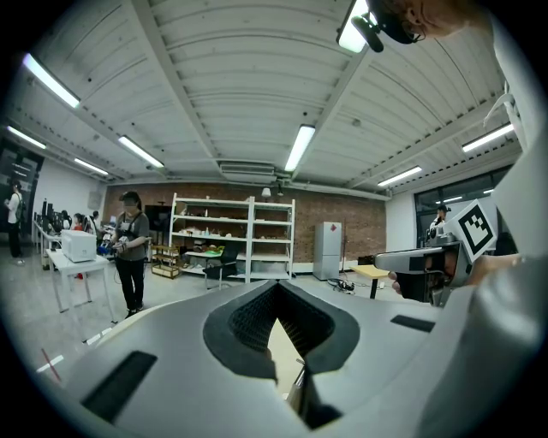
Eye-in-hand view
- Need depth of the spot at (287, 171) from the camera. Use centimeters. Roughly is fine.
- 324 cm
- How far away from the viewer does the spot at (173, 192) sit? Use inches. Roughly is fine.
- 128 in
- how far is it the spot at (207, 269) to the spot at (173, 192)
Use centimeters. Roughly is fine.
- 275 cm
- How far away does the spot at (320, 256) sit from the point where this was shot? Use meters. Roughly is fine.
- 3.13 m
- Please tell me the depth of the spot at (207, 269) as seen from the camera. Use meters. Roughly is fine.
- 2.05 m
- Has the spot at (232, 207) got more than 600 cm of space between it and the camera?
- no
